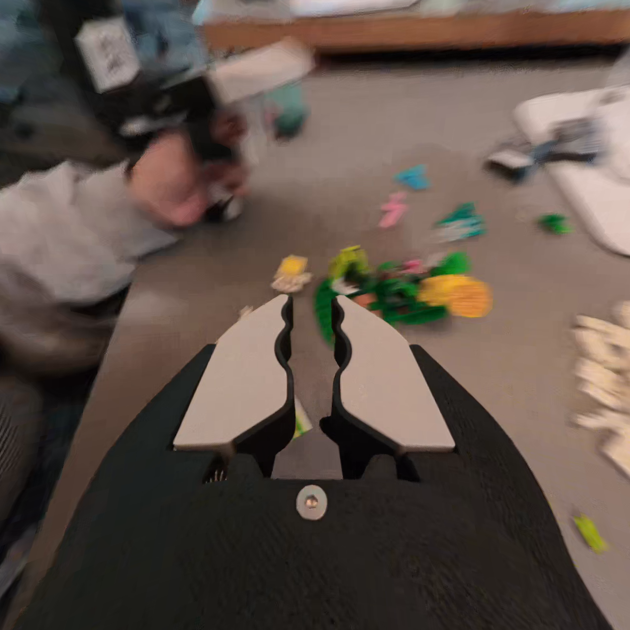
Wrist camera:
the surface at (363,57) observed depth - 15.0 inches
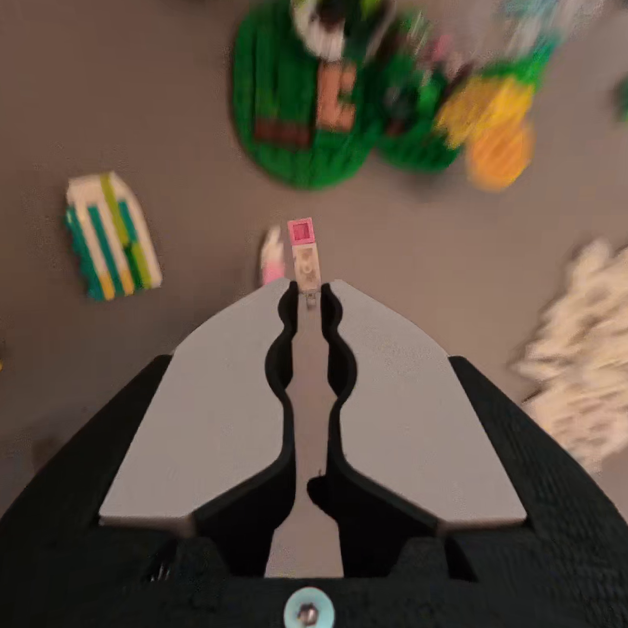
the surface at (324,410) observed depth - 7.7 inches
